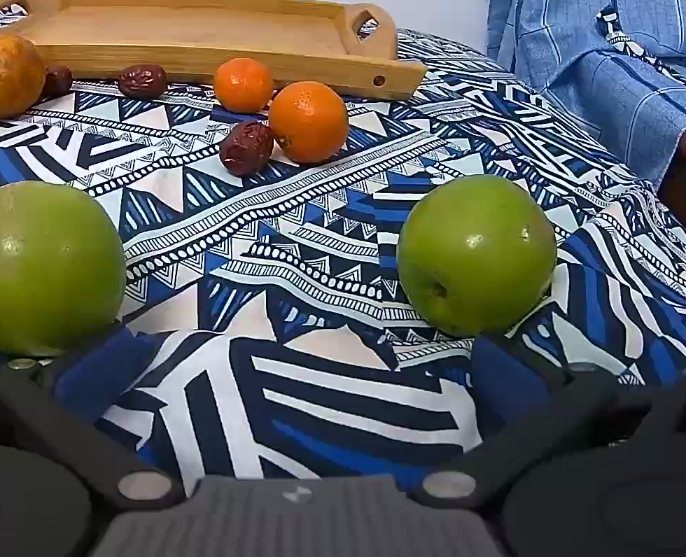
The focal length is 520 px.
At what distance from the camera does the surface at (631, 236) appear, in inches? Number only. 9.5
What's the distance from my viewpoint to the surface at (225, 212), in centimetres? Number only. 21.7
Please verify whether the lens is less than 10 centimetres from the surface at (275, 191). Nope
